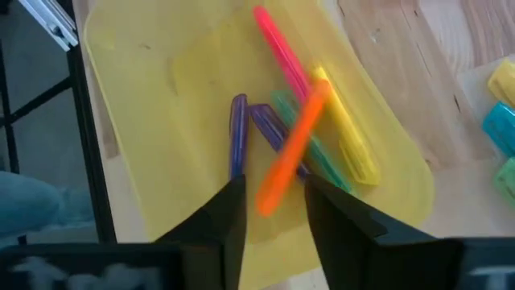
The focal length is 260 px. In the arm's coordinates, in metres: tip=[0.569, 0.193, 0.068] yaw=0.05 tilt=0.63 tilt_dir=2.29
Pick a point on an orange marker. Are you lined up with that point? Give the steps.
Orange marker: at (291, 147)
Where the gripper would land if it went straight down: (315, 182)
Gap right in the image ≈ -0.008 m
Gap up in the image ≈ 0.021 m
Image right, in the arm's axes = (cos(yaw), sin(yaw)) = (cos(0.05), sin(0.05)) = (0.999, 0.050)
Image up, in the arm's axes = (-sin(yaw), cos(yaw)) = (-0.050, 0.999)
Move = gap right · image right + gap up · image up = -0.008 · (0.999, 0.050) + 0.021 · (-0.050, 0.999) = (-0.009, 0.021) m
Goal = tip + move = (0.569, 0.193) + (-0.009, 0.021) = (0.560, 0.214) m
Length of the move = √((-0.009)² + 0.021²) = 0.023 m
Lined up (within 0.02 m)? 0.023 ≥ 0.02, so no
